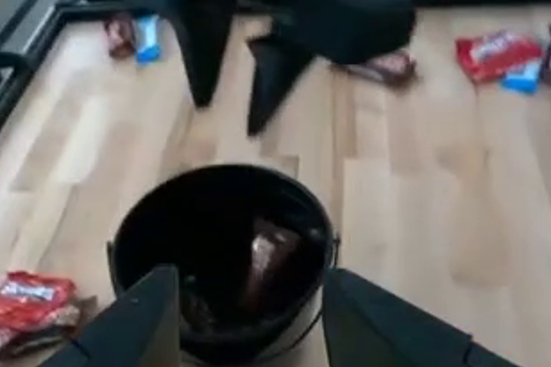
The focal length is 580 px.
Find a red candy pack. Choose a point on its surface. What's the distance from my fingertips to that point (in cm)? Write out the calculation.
Where the fingertips would meet: at (254, 293), depth ≈ 11.0 cm
Red candy pack: at (491, 54), depth ≈ 64.2 cm
Forward = object depth - fingertip depth = 64.2 - 11.0 = 53.2 cm
Right of the fingertips ≈ 31.4 cm
Down from the fingertips ≈ -17.2 cm
Straight-line distance = √(forward² + right² + down²) = √(53.2² + 31.4² + (-17.2)²) = 64.1 cm
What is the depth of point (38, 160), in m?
0.65
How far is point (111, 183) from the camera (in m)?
0.61
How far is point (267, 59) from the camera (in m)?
0.31
